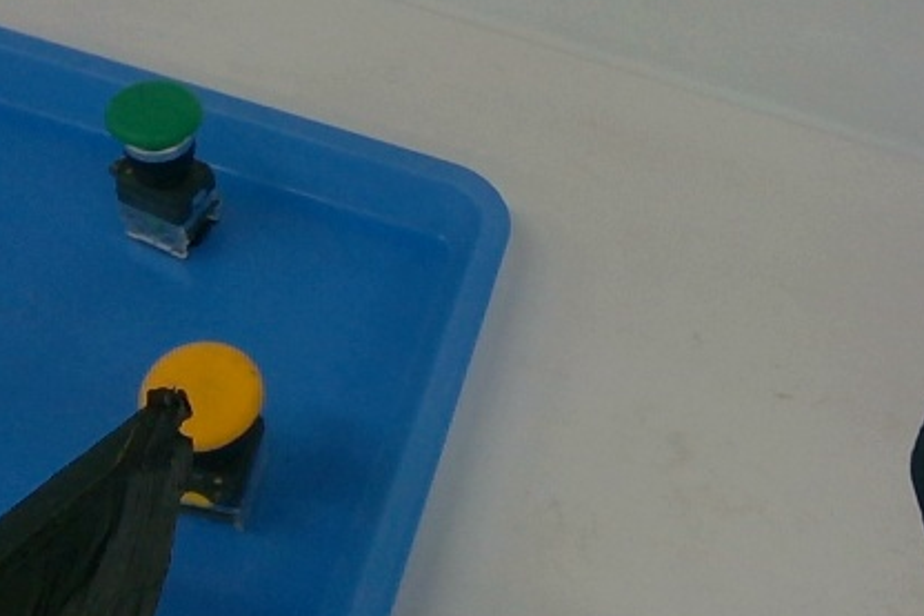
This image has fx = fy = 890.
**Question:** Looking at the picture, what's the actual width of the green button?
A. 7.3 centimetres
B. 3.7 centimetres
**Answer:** B. 3.7 centimetres

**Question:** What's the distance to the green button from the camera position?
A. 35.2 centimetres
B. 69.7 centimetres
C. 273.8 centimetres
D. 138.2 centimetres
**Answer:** A. 35.2 centimetres

